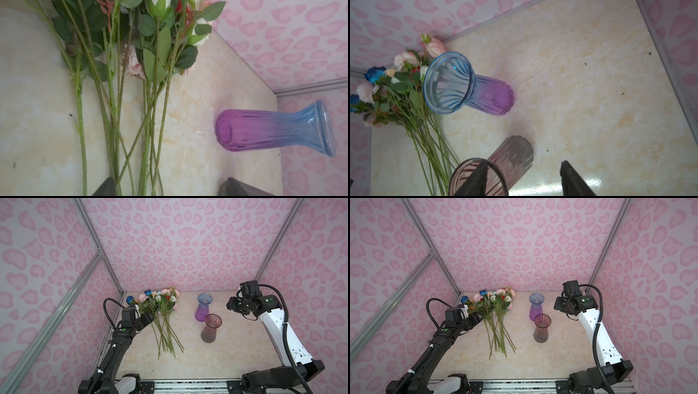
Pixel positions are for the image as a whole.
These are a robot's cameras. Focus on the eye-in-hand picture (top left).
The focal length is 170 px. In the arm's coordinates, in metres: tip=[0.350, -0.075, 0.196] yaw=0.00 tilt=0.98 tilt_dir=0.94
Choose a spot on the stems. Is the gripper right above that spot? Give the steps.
Stems: pixel (117, 124)
Where the gripper would land: (77, 161)
Offset right in the image ~ 0.046 m
Offset up in the image ~ 0.049 m
Image right, in the arm's axes = (cos(yaw), sin(yaw)) = (cos(0.00), sin(0.00)) = (1.000, 0.000)
Image up, in the arm's axes = (-sin(yaw), cos(yaw)) = (0.000, 1.000)
Move = offset right * image right + offset up * image up = 0.046 * (1.000, 0.000) + 0.049 * (0.000, 1.000) = (0.046, 0.049) m
Target = tip + move = (0.350, -0.075) + (0.046, 0.049) = (0.396, -0.026) m
Distance to move = sqrt(0.046**2 + 0.049**2) = 0.067 m
Lined up (within 0.02 m)? 0.067 >= 0.02, so no
